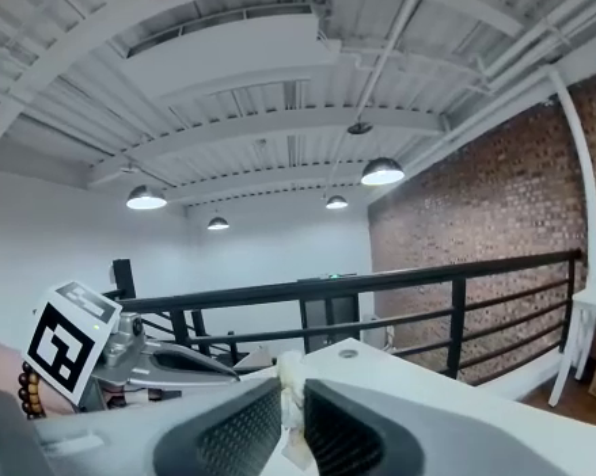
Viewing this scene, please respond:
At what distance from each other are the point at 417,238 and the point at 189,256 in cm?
625.7

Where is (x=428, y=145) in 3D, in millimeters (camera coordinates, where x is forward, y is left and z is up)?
(3286, -2263, 1713)

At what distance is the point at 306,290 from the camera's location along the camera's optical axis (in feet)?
2.744

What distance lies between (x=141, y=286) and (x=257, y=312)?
10.636 feet

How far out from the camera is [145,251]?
13.519 feet

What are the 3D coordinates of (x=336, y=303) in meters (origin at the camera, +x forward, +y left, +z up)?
(6.645, -1.304, -2.177)

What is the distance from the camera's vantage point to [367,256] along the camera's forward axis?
6492 millimetres

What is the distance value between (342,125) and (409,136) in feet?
5.669

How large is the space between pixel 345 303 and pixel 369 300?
0.876 m

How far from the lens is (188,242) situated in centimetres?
608.6

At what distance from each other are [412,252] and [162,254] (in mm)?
5941

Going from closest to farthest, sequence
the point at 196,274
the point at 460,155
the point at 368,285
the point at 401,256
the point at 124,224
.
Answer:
the point at 368,285, the point at 460,155, the point at 124,224, the point at 401,256, the point at 196,274

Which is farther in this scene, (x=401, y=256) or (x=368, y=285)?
(x=401, y=256)

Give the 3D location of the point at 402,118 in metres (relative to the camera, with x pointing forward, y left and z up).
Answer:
(2.684, -1.461, 1.754)

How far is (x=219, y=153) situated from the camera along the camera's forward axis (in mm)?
3634

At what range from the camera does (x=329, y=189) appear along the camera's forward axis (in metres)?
6.553

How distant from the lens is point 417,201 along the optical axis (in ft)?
12.552

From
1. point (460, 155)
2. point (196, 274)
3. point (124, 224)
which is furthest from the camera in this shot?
point (196, 274)

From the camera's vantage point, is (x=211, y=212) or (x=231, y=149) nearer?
(x=231, y=149)

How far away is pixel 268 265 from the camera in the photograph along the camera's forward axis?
6.255 meters

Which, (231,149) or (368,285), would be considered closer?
(368,285)

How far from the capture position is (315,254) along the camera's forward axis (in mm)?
6385

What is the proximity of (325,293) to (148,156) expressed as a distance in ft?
10.217
